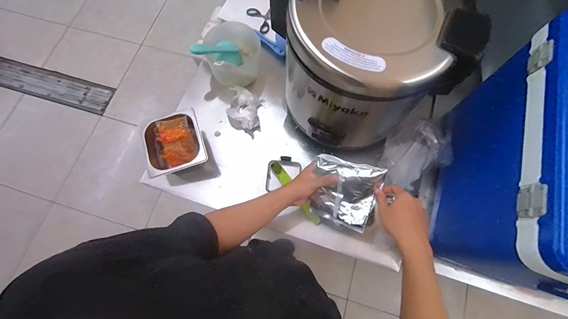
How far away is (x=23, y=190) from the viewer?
6.507 ft

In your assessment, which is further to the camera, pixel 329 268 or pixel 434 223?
pixel 329 268

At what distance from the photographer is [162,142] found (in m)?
0.752

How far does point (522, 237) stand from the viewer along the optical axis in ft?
1.363

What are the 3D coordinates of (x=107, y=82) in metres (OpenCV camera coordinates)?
(-1.453, -0.635, 2.149)

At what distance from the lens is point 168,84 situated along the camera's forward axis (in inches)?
75.74

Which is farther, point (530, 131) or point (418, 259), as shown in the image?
point (530, 131)

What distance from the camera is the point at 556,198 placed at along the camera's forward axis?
1.297 feet

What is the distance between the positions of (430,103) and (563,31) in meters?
0.375

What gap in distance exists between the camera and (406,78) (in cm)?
51.8

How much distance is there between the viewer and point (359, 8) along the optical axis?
57.2cm

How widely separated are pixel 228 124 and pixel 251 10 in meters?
0.487

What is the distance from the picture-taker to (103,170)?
191.1 cm

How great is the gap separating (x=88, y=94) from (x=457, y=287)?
281.9 centimetres

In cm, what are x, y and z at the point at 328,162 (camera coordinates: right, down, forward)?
(10.3, 0.8, 60.9)

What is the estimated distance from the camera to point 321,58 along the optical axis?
566 millimetres

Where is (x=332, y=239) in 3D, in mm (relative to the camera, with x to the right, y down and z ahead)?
(141, 231, 754)

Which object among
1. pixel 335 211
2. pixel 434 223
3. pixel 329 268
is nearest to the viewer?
pixel 335 211

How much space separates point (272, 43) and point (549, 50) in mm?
729

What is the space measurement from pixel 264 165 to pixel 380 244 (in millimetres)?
408

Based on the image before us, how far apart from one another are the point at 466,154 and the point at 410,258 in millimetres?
433

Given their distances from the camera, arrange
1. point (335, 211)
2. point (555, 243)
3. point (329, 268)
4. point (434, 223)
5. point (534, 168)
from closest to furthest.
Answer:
point (555, 243)
point (534, 168)
point (335, 211)
point (434, 223)
point (329, 268)

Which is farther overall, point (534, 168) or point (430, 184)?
point (430, 184)
